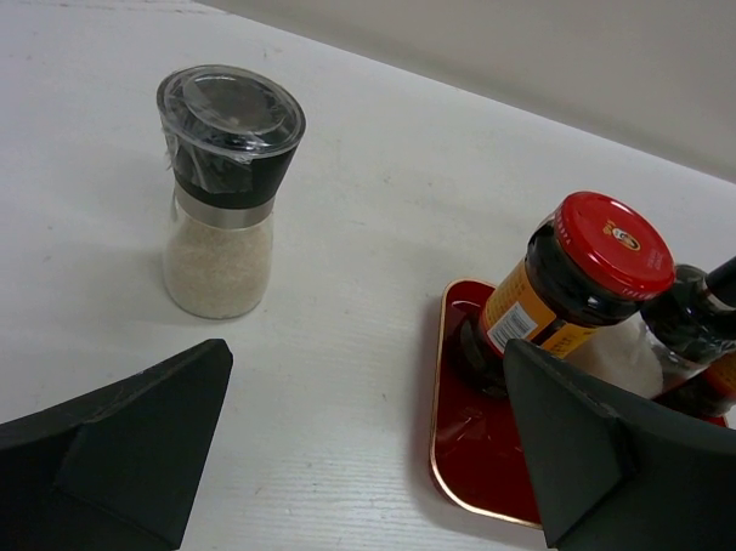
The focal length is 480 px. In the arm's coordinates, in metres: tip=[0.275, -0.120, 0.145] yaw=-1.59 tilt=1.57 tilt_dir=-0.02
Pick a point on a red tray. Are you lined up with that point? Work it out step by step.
Red tray: at (476, 454)
Spot straight below the gripper: (282, 483)
Gap right in the picture: about 0.114 m
Gap up in the picture: about 0.027 m
Picture right, in the arm's axes = (cos(yaw), sin(yaw)) = (cos(-1.59), sin(-1.59)) = (-0.019, -1.000)
Picture up, in the arm's axes = (-sin(yaw), cos(yaw)) = (1.000, -0.019)
Move = gap right * picture right + gap up * picture up = 0.114 * (-0.019, -1.000) + 0.027 * (1.000, -0.019) = (0.025, -0.115) m
New position = tip + move = (0.275, -0.120) + (0.025, -0.115) = (0.300, -0.235) m
Distance to move = sqrt(0.025^2 + (-0.115)^2) = 0.118 m
Lined up (within 0.02 m)? 0.118 >= 0.02, so no
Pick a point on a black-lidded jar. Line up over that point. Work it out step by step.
Black-lidded jar: at (233, 126)
Spot straight below the gripper: (282, 483)
Gap right in the picture: about -0.059 m
Gap up in the picture: about 0.097 m
Picture right, in the arm's axes = (cos(yaw), sin(yaw)) = (cos(-1.59), sin(-1.59)) = (-0.019, -1.000)
Picture up, in the arm's axes = (-sin(yaw), cos(yaw)) = (1.000, -0.019)
Move = gap right * picture right + gap up * picture up = -0.059 * (-0.019, -1.000) + 0.097 * (1.000, -0.019) = (0.098, 0.057) m
New position = tip + move = (0.275, -0.120) + (0.098, 0.057) = (0.373, -0.063) m
Distance to move = sqrt(0.098^2 + 0.057^2) = 0.113 m
Lined up before the move (within 0.02 m)? 0.113 >= 0.02, so no
